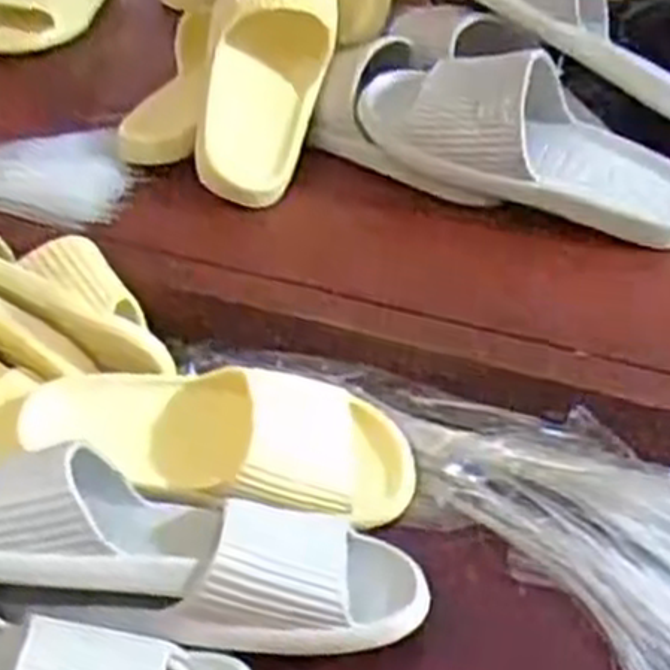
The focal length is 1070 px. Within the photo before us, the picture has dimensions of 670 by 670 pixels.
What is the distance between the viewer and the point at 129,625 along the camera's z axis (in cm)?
59.1

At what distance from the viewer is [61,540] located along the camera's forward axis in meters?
0.570

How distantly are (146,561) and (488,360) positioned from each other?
265mm

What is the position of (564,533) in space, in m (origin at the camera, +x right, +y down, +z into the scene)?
(0.148, 0.128, 0.679)

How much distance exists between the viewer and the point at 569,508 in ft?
2.261

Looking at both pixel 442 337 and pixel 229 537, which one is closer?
pixel 229 537

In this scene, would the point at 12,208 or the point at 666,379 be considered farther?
the point at 12,208

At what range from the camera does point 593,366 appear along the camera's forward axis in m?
0.704

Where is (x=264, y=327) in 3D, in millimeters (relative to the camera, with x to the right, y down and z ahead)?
(-49, -5, 751)

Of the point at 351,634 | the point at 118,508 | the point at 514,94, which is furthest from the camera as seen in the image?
the point at 514,94

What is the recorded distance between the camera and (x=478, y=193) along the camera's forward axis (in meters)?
0.823

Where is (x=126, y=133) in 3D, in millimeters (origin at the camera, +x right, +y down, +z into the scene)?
(-171, -164, 894)

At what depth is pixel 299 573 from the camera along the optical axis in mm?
606

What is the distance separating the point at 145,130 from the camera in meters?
0.882

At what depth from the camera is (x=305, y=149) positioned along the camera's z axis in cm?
91.9

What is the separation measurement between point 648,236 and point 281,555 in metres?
0.393

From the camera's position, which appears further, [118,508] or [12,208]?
[12,208]

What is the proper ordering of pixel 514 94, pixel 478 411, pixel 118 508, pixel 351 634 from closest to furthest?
pixel 351 634
pixel 118 508
pixel 478 411
pixel 514 94

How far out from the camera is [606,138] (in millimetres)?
855

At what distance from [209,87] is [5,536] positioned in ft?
1.363

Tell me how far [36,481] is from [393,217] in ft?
1.253

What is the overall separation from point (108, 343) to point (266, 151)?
23.5 centimetres

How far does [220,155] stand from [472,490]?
0.331 m
